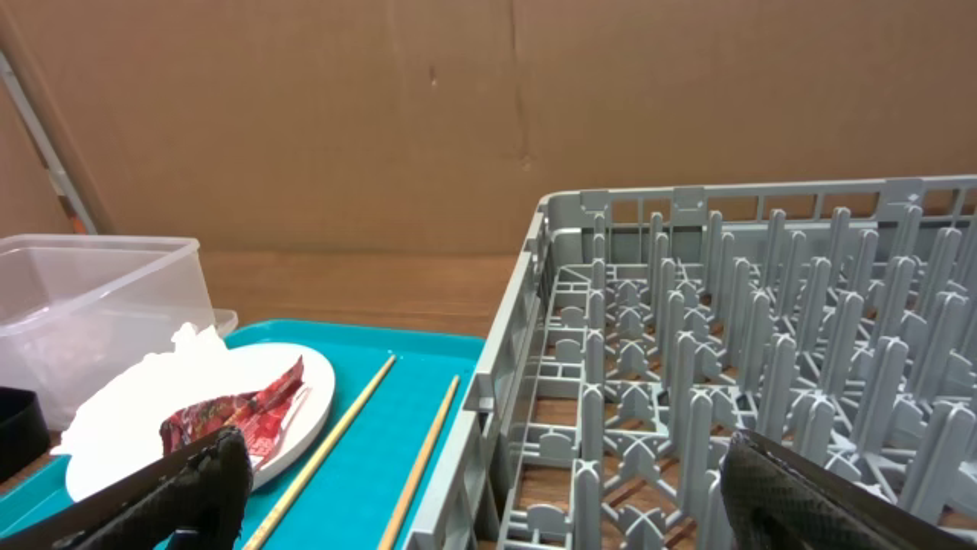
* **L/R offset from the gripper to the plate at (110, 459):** Left by 27 cm.
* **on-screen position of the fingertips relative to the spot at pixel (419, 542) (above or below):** Above.
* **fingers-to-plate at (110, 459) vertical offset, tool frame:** Down by 19 cm.
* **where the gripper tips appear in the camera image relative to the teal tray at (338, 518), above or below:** Above.
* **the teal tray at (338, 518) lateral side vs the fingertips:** Left.
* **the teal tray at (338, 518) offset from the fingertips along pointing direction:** 14 cm.
